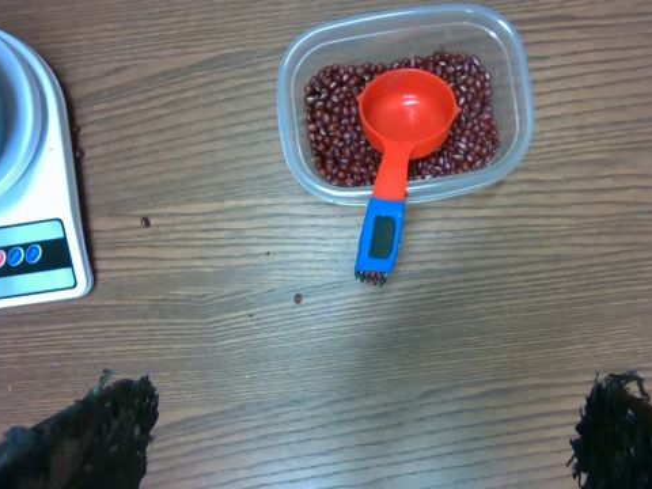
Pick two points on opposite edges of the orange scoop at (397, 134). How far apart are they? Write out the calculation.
True size ≈ 5.8 cm
Edge pixels: (368, 139), (450, 127)
Apparent size = √((450 − 368)² + (139 − 127)²) = 83 px
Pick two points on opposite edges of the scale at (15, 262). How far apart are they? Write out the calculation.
True size ≈ 20.4 cm
Edge pixels: (16, 40), (16, 304)
Apparent size = 304 − 40 = 264 px
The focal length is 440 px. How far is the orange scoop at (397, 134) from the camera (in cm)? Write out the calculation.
Distance = focal length × true size ÷ apparent size = 440 × 5.8 ÷ 83 = 30.7 cm
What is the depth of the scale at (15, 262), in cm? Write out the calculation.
Distance = focal length × true size ÷ apparent size = 440 × 20.4 ÷ 264 = 34.0 cm
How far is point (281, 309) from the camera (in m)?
0.353
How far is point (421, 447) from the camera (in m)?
0.349
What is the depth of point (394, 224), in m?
0.262
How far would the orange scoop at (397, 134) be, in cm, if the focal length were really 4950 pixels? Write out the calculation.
Distance = focal length × true size ÷ apparent size = 4950 × 5.8 ÷ 83 = 345.9 cm
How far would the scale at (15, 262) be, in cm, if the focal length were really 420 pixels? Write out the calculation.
Distance = focal length × true size ÷ apparent size = 420 × 20.4 ÷ 264 = 32.5 cm
